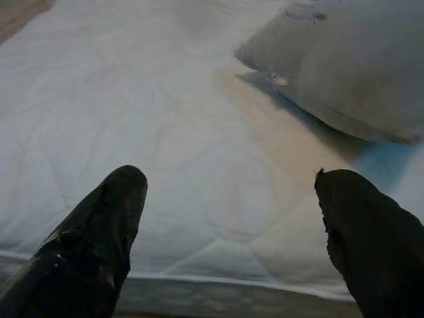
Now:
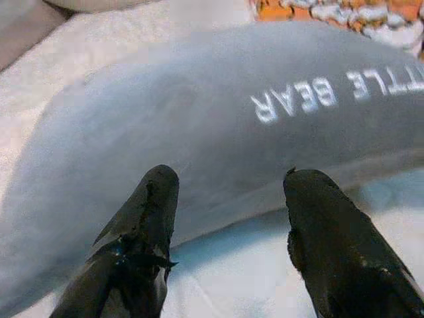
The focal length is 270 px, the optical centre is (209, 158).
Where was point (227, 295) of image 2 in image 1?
hidden
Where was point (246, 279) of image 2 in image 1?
hidden
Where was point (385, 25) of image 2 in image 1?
out of view
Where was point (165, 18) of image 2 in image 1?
out of view
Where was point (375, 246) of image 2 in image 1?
on the gripper
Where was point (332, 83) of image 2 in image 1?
out of view
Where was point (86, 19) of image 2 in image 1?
out of view
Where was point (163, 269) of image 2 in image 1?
on the gripper
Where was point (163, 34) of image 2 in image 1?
out of view
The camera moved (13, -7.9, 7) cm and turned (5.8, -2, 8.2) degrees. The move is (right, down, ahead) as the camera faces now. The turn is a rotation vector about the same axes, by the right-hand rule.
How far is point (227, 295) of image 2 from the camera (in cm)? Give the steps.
Match in image 1: hidden, so can't triangulate
Estimated depth ≈ 24.2 cm
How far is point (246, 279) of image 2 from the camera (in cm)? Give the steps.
Match in image 1: hidden, so can't triangulate
Estimated depth ≈ 24.4 cm
